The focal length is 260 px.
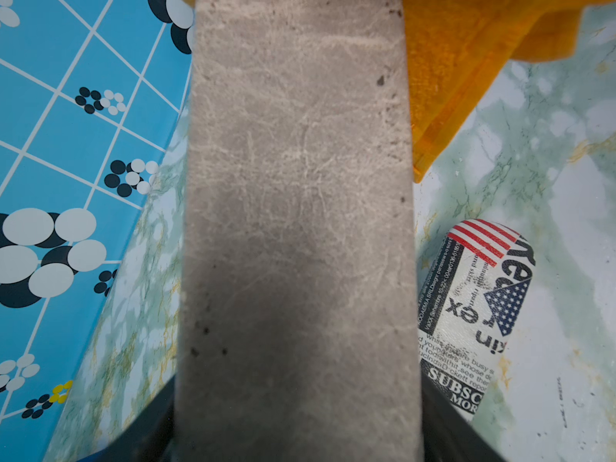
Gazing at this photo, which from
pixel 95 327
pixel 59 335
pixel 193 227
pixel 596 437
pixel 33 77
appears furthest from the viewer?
pixel 95 327

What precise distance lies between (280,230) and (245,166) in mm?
19

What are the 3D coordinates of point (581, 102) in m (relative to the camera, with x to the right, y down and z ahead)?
(0.228, -0.101, 0.223)

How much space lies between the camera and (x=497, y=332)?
0.628 ft

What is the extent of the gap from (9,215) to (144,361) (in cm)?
29.2

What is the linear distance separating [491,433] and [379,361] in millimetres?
205

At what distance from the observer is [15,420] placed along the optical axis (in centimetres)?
43.0

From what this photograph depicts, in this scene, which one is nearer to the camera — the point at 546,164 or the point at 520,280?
the point at 520,280

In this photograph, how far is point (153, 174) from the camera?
1.721ft

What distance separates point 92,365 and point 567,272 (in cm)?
63.7

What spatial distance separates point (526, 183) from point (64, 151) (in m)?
0.62

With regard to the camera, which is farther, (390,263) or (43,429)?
(43,429)

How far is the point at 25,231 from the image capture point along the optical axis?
1.267ft

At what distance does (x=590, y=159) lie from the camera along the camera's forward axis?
213 millimetres

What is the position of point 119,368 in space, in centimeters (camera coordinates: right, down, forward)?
(-29.7, 20.1, 40.0)

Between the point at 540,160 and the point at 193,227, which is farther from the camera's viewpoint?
the point at 540,160

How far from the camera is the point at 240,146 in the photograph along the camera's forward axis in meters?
0.07

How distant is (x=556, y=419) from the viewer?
0.626 feet

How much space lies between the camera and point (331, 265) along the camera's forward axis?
70mm

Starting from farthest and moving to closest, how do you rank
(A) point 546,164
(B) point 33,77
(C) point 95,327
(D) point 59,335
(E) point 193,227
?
(C) point 95,327 → (D) point 59,335 → (B) point 33,77 → (A) point 546,164 → (E) point 193,227

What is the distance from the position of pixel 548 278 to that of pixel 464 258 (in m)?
0.07

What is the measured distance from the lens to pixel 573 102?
0.23 meters

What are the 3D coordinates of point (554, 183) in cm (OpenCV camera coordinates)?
(20.0, -3.7, 21.9)
